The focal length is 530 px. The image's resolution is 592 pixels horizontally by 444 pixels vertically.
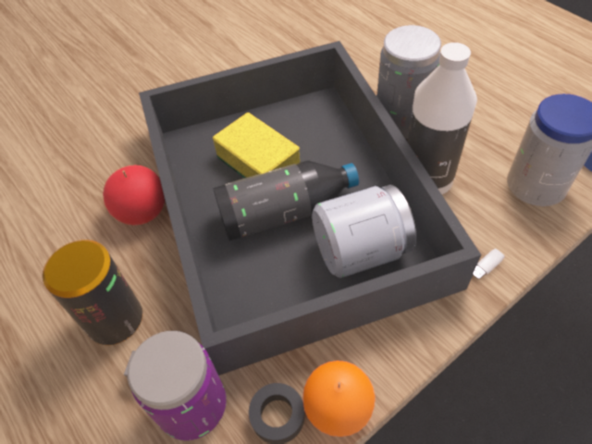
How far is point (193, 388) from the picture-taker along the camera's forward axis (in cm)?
45.5

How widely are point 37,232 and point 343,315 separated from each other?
0.42 metres

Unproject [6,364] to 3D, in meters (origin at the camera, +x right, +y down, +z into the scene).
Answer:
(-0.323, 0.159, 0.593)

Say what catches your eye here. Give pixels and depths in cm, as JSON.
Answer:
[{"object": "bottle", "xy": [443, 116], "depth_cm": 58.8}, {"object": "jar", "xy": [405, 70], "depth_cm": 66.6}]

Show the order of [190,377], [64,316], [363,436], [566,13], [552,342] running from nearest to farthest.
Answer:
[190,377] → [363,436] → [64,316] → [566,13] → [552,342]

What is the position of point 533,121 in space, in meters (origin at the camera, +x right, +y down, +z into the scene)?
(0.275, -0.116, 0.618)

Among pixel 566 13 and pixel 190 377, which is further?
pixel 566 13

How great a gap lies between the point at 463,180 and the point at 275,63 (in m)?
0.31

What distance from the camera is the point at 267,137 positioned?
719 mm

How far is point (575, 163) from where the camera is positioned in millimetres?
611

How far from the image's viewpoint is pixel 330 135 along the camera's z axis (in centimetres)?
77.2

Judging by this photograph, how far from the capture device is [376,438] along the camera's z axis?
121.9 centimetres

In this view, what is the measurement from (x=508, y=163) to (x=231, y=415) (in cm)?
48.7

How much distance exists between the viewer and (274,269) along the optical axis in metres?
0.64

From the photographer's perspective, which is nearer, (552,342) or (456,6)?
(456,6)

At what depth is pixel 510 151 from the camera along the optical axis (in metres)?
0.74

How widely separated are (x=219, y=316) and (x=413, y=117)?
32.3 cm

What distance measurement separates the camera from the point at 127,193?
645mm
